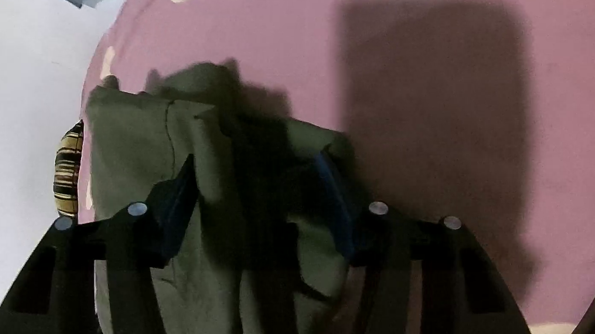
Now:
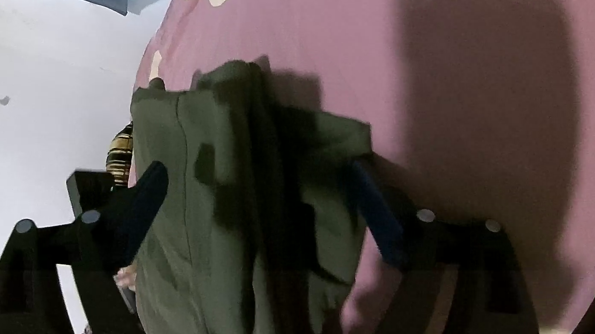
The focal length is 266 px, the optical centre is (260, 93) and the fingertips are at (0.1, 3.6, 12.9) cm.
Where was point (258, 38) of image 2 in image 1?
[220, 39]
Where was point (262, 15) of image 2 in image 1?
[227, 18]
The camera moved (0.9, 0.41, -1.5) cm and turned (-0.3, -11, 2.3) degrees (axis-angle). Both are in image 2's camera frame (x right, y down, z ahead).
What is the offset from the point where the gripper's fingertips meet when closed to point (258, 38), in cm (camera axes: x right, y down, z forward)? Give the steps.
In image 1: (220, 39)
Lens distortion: too large to triangulate
Depth by eye ≈ 20.4 cm
Right of the camera = (x − centre x) × depth / focal length = (258 − 260) × 20.4 / 266 = -0.2 cm
Down from the camera = (y − centre y) × depth / focal length = (38 − 93) × 20.4 / 266 = -4.2 cm
From the fingertips = (right, down, depth) − fingertips = (-0.2, -4.2, 20.4) − (0.1, 3.6, 12.9) = (-0.3, -7.8, 7.5) cm
Between the fingers? no
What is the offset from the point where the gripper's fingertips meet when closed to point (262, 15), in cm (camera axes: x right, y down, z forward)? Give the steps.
In image 1: (227, 18)
Lens distortion: too large to triangulate
Depth by eye ≈ 20.7 cm
Right of the camera ≈ 0.2 cm
Down from the camera ≈ -6.3 cm
From the fingertips = (right, down, depth) − fingertips = (0.2, -6.3, 20.7) − (0.1, 3.6, 12.9) = (0.1, -9.9, 7.8) cm
Between the fingers? no
